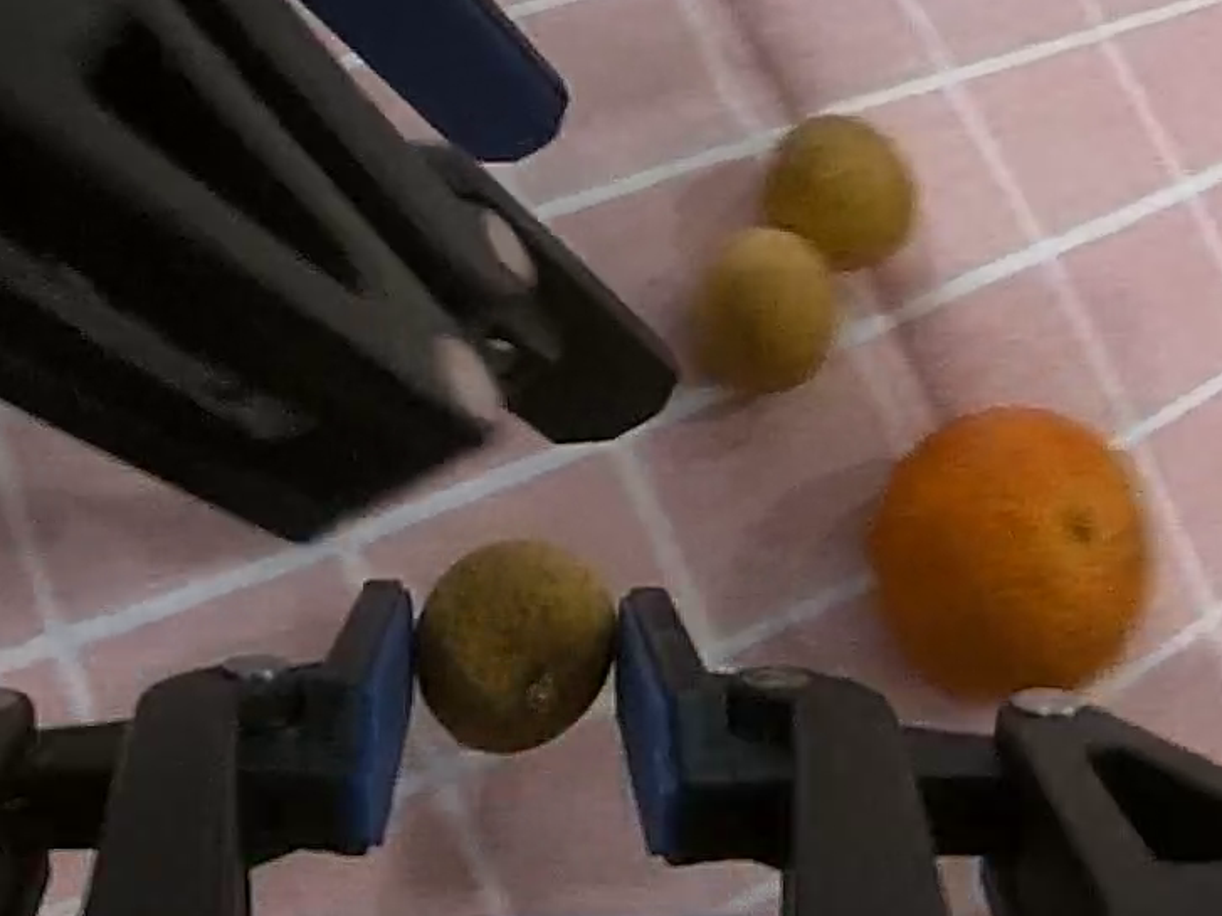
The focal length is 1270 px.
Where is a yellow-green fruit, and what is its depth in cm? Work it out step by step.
Pixel: (515, 631)
Edges: (515, 542), (515, 750)
Span in the image = 750 - 542 = 208 px
Real span ≈ 2.4 cm
Distance from the camera = focal length · real span / span in the image = 1270 · 2.4 / 208 = 14.7 cm
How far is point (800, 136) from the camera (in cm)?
20.7
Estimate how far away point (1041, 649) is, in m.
0.17
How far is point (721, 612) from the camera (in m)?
0.20
